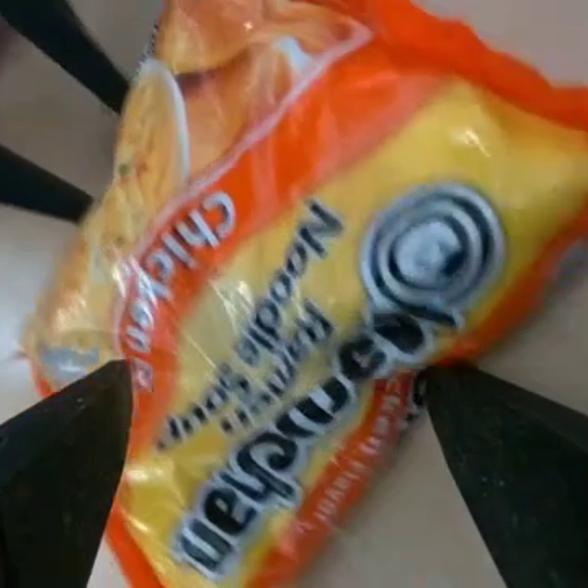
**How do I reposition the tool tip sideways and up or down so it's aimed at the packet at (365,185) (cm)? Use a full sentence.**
In the wrist camera view, aligning the jaws with the packet at (365,185) takes a move of 1.0 cm to the right and 4.2 cm up.

